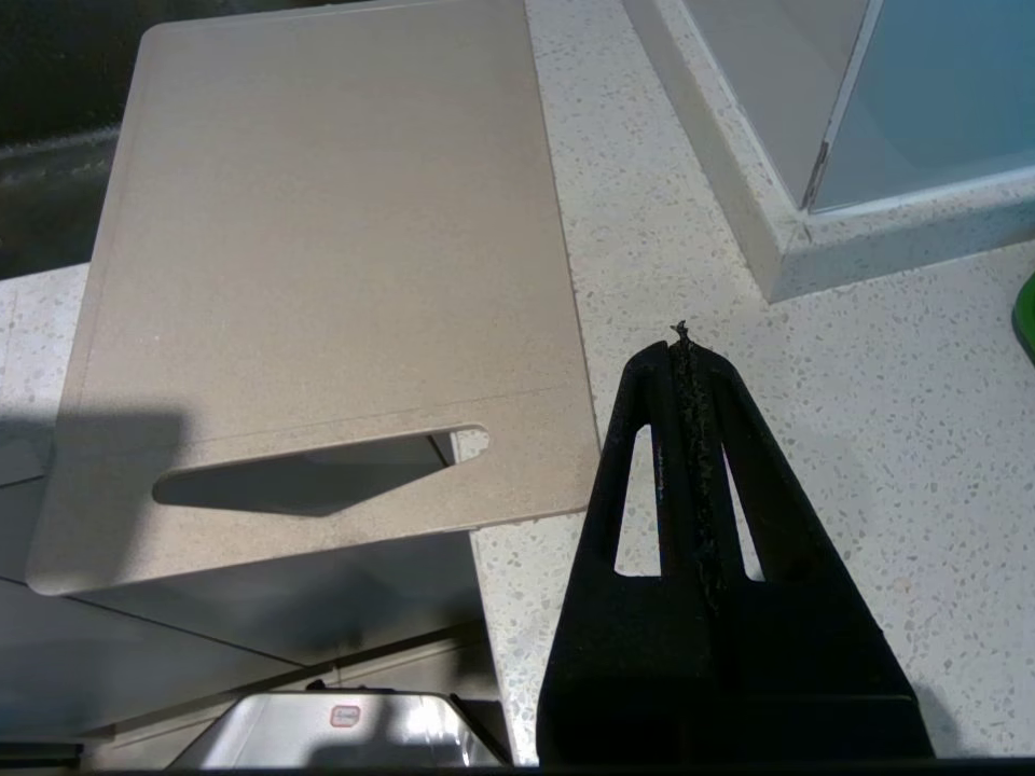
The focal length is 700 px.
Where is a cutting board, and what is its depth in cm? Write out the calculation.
Pixel: (329, 303)
Opposite edges: (80, 315), (561, 236)
Size in the image = sqrt((561 - 80)**2 + (315 - 236)**2) = 487 px
True size ~ 24.4 cm
Distance = focal length * true size / size in the image = 700 * 24.4 / 487 = 35.1 cm
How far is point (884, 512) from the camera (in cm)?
30.0
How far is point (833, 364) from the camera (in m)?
0.336
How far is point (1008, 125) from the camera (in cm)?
31.6
